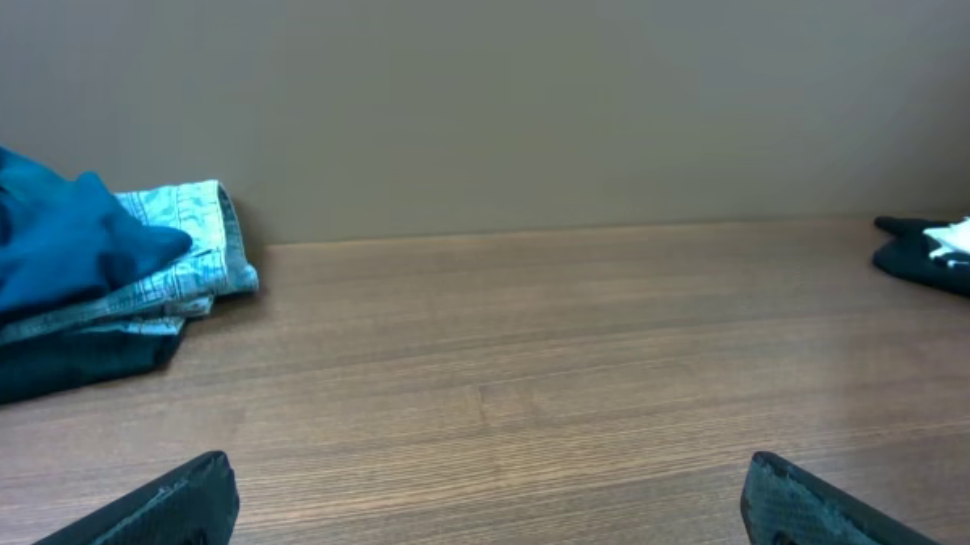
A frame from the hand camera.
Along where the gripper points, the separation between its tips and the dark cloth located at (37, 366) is 0.227 m.
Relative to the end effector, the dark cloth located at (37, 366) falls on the left.
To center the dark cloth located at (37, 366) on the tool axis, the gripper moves 0.315 m left and 0.131 m down.
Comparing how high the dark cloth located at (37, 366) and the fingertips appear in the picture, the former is higher.
